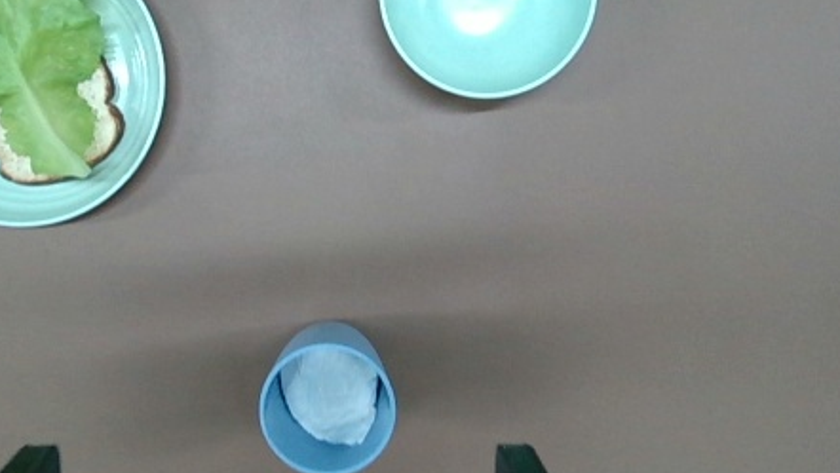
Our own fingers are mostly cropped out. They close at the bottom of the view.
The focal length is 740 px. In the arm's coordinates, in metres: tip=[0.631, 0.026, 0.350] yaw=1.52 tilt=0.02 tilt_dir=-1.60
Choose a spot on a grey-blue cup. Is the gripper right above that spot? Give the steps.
Grey-blue cup: at (329, 407)
Where the gripper would land: (322, 226)
Error right in the picture ≈ 0.003 m
Error up in the picture ≈ -0.108 m
Picture right, in the arm's axes = (cos(yaw), sin(yaw)) = (cos(1.52), sin(1.52)) = (0.051, 0.999)
Picture up, in the arm's axes = (-sin(yaw), cos(yaw)) = (-0.999, 0.051)
Move = error right × picture right + error up × picture up = 0.003 × (0.051, 0.999) + (-0.108) × (-0.999, 0.051) = (0.108, -0.003) m
Target = tip + move = (0.631, 0.026) + (0.108, -0.003) = (0.739, 0.023) m
Length of the move = √(0.108² + (-0.003)²) = 0.108 m
Lined up (within 0.02 m)? 0.108 ≥ 0.02, so no
